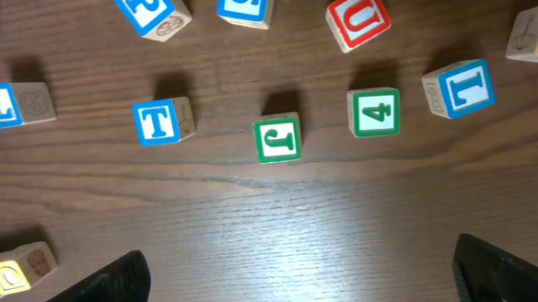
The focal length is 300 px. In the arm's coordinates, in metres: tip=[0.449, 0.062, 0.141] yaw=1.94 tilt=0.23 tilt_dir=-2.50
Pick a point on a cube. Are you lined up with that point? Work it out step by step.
Cube: pixel (457, 85)
Where the gripper would land: (304, 163)
Offset right in the picture ≈ 0.098 m
Offset up in the picture ≈ 0.061 m
Picture right, in the arm's axes = (cos(yaw), sin(yaw)) = (cos(1.94), sin(1.94)) = (-0.361, 0.933)
Picture up, in the arm's axes = (-sin(yaw), cos(yaw)) = (-0.933, -0.361)
Move = offset right * picture right + offset up * picture up = 0.098 * (-0.361, 0.933) + 0.061 * (-0.933, -0.361) = (-0.092, 0.069) m
New position = tip + move = (0.449, 0.062) + (-0.092, 0.069) = (0.357, 0.131) m
Distance to move = sqrt((-0.092)^2 + 0.069^2) = 0.115 m
Lined up (within 0.02 m)? 0.115 >= 0.02, so no
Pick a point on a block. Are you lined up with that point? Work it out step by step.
Block: pixel (164, 121)
Where the gripper would land: (304, 163)
Offset right in the picture ≈ -0.097 m
Offset up in the picture ≈ 0.035 m
Picture right, in the arm's axes = (cos(yaw), sin(yaw)) = (cos(1.94), sin(1.94)) = (-0.361, 0.933)
Picture up, in the arm's axes = (-sin(yaw), cos(yaw)) = (-0.933, -0.361)
Move = offset right * picture right + offset up * picture up = -0.097 * (-0.361, 0.933) + 0.035 * (-0.933, -0.361) = (0.002, -0.103) m
New position = tip + move = (0.449, 0.062) + (0.002, -0.103) = (0.451, -0.041) m
Distance to move = sqrt(0.002^2 + (-0.103)^2) = 0.103 m
Lined up (within 0.02 m)? 0.103 >= 0.02, so no
